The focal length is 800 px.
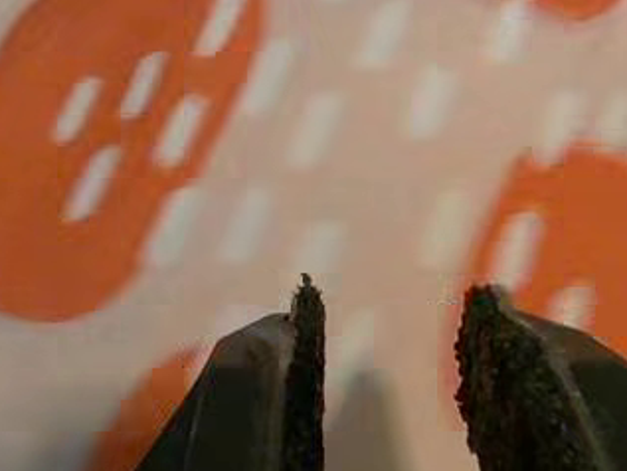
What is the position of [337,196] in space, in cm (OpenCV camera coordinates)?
(0.4, -0.8, 16.0)

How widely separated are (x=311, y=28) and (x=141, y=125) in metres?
0.041

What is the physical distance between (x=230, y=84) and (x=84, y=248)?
45mm

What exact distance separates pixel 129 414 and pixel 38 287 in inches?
1.31

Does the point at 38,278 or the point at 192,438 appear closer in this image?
the point at 192,438

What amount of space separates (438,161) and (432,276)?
0.024m

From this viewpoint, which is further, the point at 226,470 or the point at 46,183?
the point at 46,183

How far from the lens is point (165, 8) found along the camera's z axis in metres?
0.182

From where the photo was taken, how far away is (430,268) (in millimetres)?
155

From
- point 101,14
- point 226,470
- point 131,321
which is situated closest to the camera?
point 226,470

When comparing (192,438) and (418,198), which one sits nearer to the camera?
(192,438)

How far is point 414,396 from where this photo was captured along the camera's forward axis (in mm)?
148

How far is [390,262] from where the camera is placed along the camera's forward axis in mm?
156

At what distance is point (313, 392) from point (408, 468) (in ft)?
0.215

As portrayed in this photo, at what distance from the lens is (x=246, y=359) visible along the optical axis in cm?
8.5

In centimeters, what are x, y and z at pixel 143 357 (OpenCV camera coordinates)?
(-3.3, 2.3, 15.4)

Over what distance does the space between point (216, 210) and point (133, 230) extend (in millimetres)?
17

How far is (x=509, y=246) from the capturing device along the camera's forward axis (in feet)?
0.513

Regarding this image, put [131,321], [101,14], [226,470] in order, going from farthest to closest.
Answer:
[101,14], [131,321], [226,470]

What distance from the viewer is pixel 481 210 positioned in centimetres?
15.9

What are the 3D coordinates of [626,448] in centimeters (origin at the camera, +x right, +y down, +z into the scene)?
(2.7, 1.8, 6.9)

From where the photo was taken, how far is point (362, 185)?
16.1 centimetres

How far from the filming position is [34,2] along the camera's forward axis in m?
0.192
